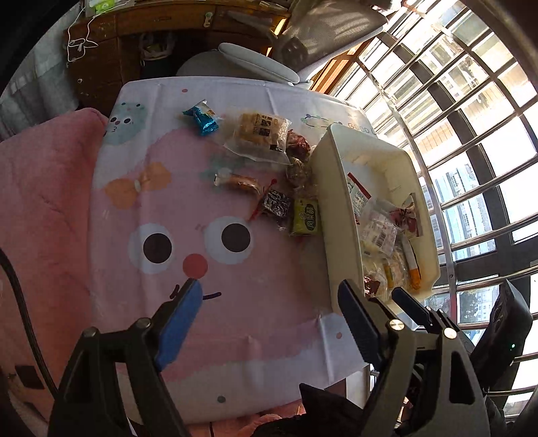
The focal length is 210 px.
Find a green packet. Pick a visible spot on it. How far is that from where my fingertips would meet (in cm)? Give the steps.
Where the fingertips would meet: pixel (267, 281), depth ≈ 13.1 cm
Green packet: pixel (304, 217), depth ≈ 31.7 cm
Ahead = object depth - fingertip depth = 31.7 - 13.1 = 18.6 cm
Right of the fingertips ≈ 5.7 cm
Down from the fingertips ≈ -5.1 cm
Distance = sqrt(ahead^2 + right^2 + down^2) = sqrt(18.6^2 + 5.7^2 + (-5.1)^2) = 20.1 cm
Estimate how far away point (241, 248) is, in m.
0.292
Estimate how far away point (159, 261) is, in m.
0.250
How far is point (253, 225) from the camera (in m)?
0.307
